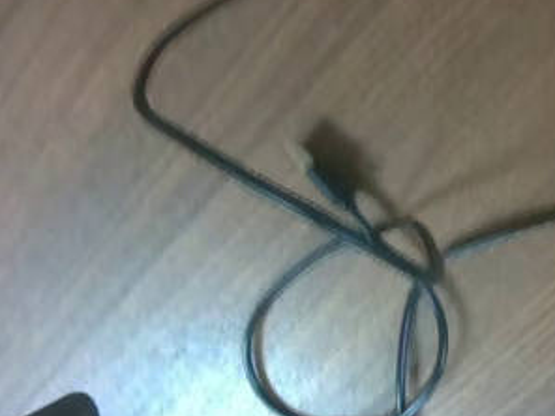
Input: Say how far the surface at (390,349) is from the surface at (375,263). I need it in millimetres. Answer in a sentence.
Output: A straight line from the surface at (390,349) to the surface at (375,263) would be 33 mm long.
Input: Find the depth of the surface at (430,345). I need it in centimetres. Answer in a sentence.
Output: The surface at (430,345) sits 21.7 cm from the camera.
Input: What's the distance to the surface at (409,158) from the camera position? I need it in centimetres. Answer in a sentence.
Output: The camera is separated from the surface at (409,158) by 20.9 cm.
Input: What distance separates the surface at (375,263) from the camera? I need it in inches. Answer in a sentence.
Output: Relative to the camera, the surface at (375,263) sits at a depth of 8.7 in.
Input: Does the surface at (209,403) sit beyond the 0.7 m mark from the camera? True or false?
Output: False.
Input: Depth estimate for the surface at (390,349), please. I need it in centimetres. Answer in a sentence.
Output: The distance between the lens and the surface at (390,349) is 22.4 cm.
